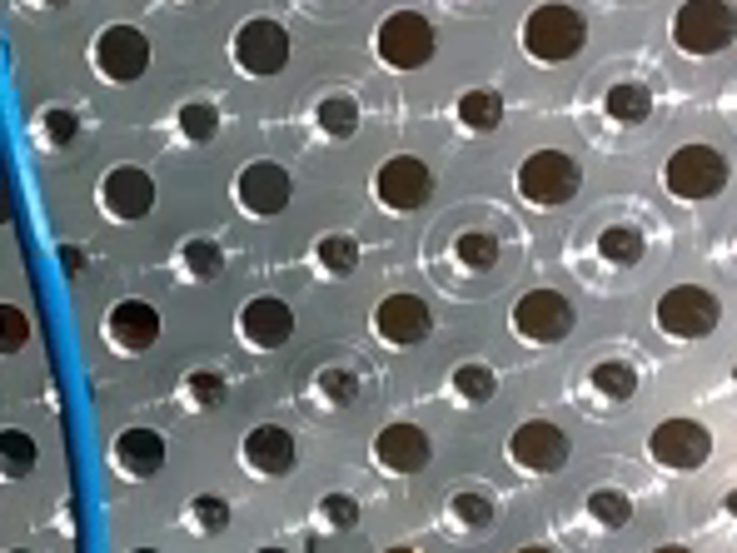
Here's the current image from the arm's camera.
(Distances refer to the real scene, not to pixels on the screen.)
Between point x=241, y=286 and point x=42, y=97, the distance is 4 cm.
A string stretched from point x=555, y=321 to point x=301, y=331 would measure 4 cm.
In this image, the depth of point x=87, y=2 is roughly 21 cm.
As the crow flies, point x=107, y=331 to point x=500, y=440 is 6 cm.
